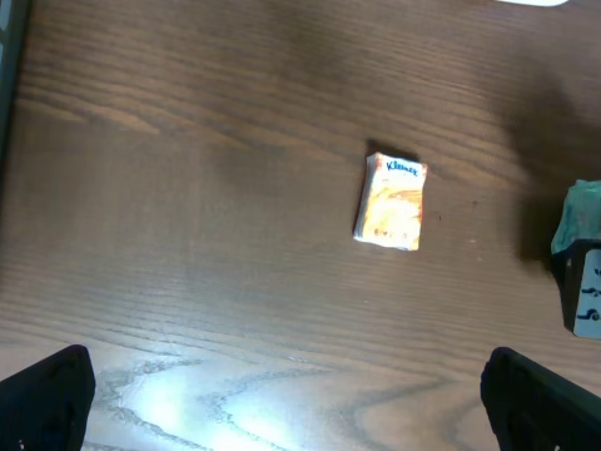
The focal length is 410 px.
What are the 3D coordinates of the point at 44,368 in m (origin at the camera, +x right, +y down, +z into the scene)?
(-0.050, 0.028, 0.077)

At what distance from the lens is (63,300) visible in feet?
1.043

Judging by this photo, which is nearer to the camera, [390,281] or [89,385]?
[89,385]

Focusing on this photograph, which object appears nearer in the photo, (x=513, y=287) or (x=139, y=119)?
(x=139, y=119)

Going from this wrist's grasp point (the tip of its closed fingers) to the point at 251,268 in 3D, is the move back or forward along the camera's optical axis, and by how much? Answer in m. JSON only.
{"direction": "forward", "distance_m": 0.250}

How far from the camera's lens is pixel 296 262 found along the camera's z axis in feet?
1.153

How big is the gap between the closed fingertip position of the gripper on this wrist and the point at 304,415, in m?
0.282

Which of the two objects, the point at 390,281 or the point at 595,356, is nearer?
the point at 390,281

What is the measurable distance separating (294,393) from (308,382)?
0.015m

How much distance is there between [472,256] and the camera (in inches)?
14.94

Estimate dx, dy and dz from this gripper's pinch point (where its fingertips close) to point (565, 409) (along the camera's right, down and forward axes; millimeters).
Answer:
(49, -3, -26)

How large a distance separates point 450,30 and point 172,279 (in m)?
0.343

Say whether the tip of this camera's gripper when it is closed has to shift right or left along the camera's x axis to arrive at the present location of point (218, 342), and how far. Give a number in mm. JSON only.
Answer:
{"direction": "left", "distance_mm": 65}

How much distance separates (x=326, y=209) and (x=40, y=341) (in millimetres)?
256

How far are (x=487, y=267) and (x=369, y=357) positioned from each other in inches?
5.45

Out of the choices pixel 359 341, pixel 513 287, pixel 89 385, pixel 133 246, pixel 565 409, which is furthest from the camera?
pixel 513 287

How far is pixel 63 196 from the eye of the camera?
32.2cm

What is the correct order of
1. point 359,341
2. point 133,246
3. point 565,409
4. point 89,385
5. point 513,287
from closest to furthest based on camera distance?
point 565,409
point 89,385
point 133,246
point 359,341
point 513,287

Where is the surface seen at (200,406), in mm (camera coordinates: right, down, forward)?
(-82, 149, 332)

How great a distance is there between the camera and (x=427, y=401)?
36.5 cm

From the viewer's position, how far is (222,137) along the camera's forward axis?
34.6 centimetres

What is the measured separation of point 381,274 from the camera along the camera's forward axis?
14.33 inches

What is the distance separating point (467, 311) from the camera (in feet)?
1.233

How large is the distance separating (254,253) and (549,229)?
282mm

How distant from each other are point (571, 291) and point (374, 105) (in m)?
0.216

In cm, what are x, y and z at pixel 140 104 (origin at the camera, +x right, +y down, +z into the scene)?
(-13.4, -10.2, 33.7)

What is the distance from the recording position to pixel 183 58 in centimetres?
34.5
